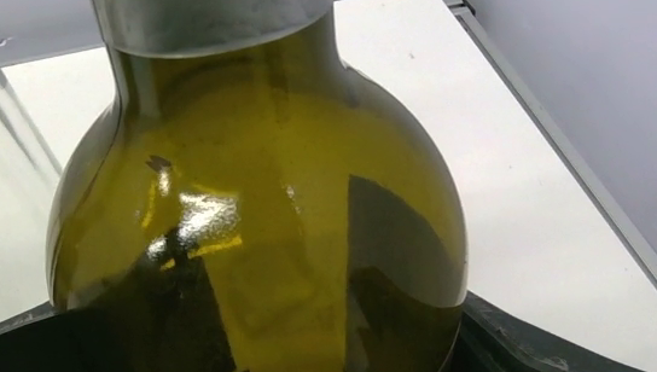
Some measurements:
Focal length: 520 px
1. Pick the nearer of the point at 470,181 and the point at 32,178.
point at 32,178
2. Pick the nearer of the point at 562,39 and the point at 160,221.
point at 160,221
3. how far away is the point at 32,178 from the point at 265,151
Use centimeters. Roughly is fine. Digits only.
15
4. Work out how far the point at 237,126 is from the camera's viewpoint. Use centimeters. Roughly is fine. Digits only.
8
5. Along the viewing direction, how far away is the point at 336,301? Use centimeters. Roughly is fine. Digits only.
8
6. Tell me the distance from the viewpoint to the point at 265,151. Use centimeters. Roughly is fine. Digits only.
8
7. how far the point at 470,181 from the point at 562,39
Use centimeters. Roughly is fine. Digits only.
15
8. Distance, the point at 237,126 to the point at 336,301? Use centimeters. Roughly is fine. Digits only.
3
